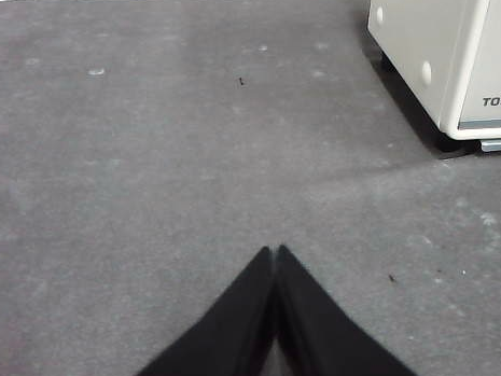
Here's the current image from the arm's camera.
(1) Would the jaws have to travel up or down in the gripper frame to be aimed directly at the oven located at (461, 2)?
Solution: up
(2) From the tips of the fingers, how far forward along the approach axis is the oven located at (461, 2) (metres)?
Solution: about 0.210 metres
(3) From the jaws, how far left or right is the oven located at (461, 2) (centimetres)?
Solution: 11.4 centimetres right
